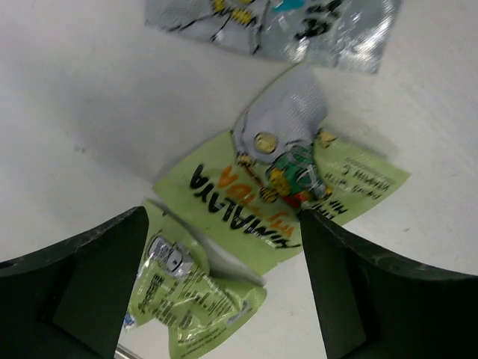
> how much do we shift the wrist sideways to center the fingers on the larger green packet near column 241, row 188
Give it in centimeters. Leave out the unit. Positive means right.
0.9
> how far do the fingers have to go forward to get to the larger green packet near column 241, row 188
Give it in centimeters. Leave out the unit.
0.8
